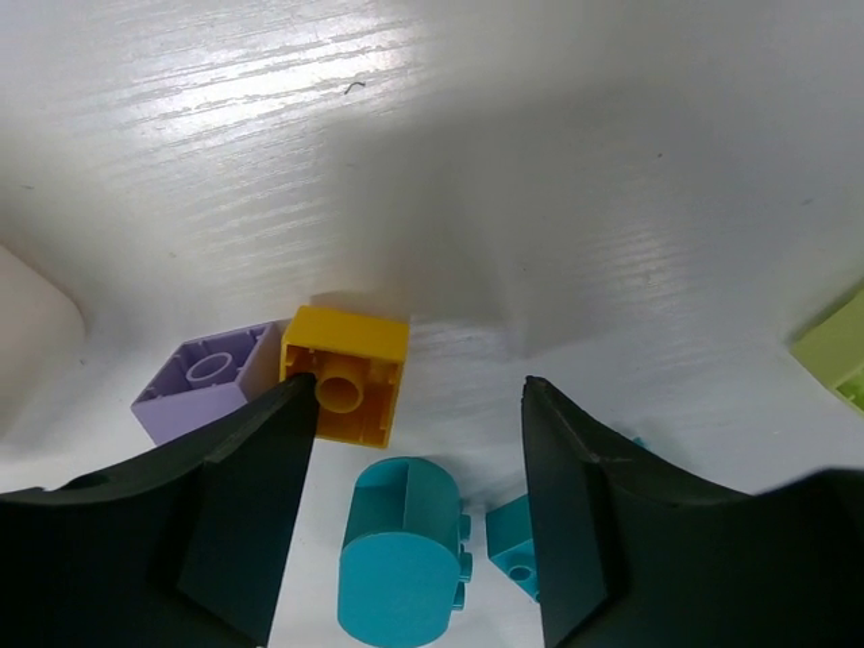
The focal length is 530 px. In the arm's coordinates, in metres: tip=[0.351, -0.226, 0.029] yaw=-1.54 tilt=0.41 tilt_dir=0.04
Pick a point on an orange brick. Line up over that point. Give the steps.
Orange brick: pixel (344, 375)
Where the gripper would land: (412, 360)
Offset right in the picture ≈ -0.017 m
Offset up in the picture ≈ 0.009 m, ignoring height (the point only appears below the landing spot because of the viewpoint)
Picture right, in the arm's axes = (cos(yaw), sin(yaw)) = (cos(-1.54), sin(-1.54)) = (0.031, -1.000)
Picture up, in the arm's axes = (-sin(yaw), cos(yaw)) = (1.000, 0.031)
Move = offset right × picture right + offset up × picture up = -0.017 × (0.031, -1.000) + 0.009 × (1.000, 0.031) = (0.008, 0.017) m
Target = tip + move = (0.351, -0.226) + (0.008, 0.017) = (0.359, -0.209) m
Distance to move = √(0.008² + 0.017²) = 0.019 m
Lined up to begin with (within 0.02 m)? 0.019 < 0.02, so yes
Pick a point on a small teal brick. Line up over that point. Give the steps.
Small teal brick: pixel (510, 540)
Where the gripper would land: (412, 360)
Offset right in the picture ≈ 0.033 m
Offset up in the picture ≈ -0.063 m
Picture right, in the arm's axes = (cos(yaw), sin(yaw)) = (cos(-1.54), sin(-1.54)) = (0.031, -1.000)
Picture up, in the arm's axes = (-sin(yaw), cos(yaw)) = (1.000, 0.031)
Move = offset right × picture right + offset up × picture up = 0.033 × (0.031, -1.000) + (-0.063) × (1.000, 0.031) = (-0.062, -0.035) m
Target = tip + move = (0.351, -0.226) + (-0.062, -0.035) = (0.289, -0.261) m
Distance to move = √((-0.062)² + (-0.035)²) = 0.071 m
Lined up to begin with (within 0.02 m)? 0.071 ≥ 0.02, so no
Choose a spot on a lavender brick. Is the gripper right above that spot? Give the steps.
Lavender brick: pixel (203, 385)
Where the gripper would land: (412, 360)
Offset right in the picture ≈ -0.054 m
Offset up in the picture ≈ 0.007 m, ignoring height (the point only appears below the landing spot because of the viewpoint)
Picture right, in the arm's axes = (cos(yaw), sin(yaw)) = (cos(-1.54), sin(-1.54)) = (0.031, -1.000)
Picture up, in the arm's axes = (-sin(yaw), cos(yaw)) = (1.000, 0.031)
Move = offset right × picture right + offset up × picture up = -0.054 × (0.031, -1.000) + 0.007 × (1.000, 0.031) = (0.005, 0.054) m
Target = tip + move = (0.351, -0.226) + (0.005, 0.054) = (0.356, -0.172) m
Distance to move = √(0.005² + 0.054²) = 0.054 m
Lined up (within 0.02 m)? 0.054 ≥ 0.02, so no
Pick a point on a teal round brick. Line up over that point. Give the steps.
Teal round brick: pixel (402, 551)
Where the gripper would land: (412, 360)
Offset right in the picture ≈ -0.003 m
Offset up in the picture ≈ -0.050 m
Picture right, in the arm's axes = (cos(yaw), sin(yaw)) = (cos(-1.54), sin(-1.54)) = (0.031, -1.000)
Picture up, in the arm's axes = (-sin(yaw), cos(yaw)) = (1.000, 0.031)
Move = offset right × picture right + offset up × picture up = -0.003 × (0.031, -1.000) + (-0.050) × (1.000, 0.031) = (-0.050, 0.001) m
Target = tip + move = (0.351, -0.226) + (-0.050, 0.001) = (0.301, -0.225) m
Distance to move = √((-0.050)² + 0.001²) = 0.050 m
Lined up to begin with (within 0.02 m)? 0.050 ≥ 0.02, so no
